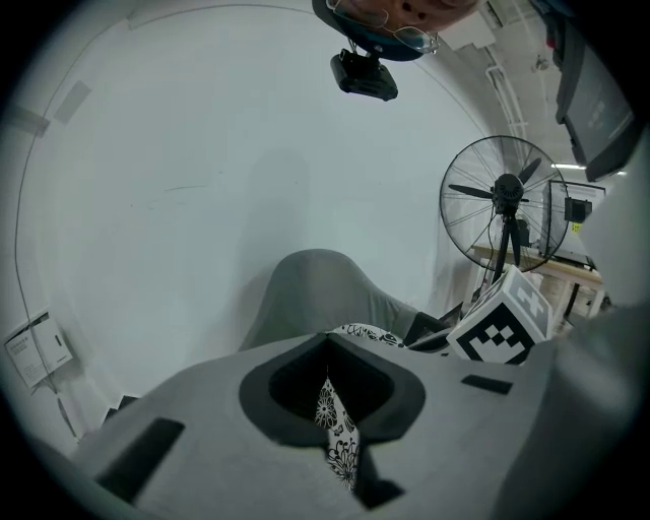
depth to the spot at pixel (396, 197):
66.4 cm
depth to the spot at pixel (345, 225):
58.9 cm
depth to the spot at pixel (248, 176):
41.9 cm
depth to the spot at pixel (303, 163):
47.5 cm
depth to the spot at pixel (190, 303):
41.1 cm
depth to the spot at pixel (226, 240):
43.4 cm
the spot at pixel (208, 266) z-depth:
42.4 cm
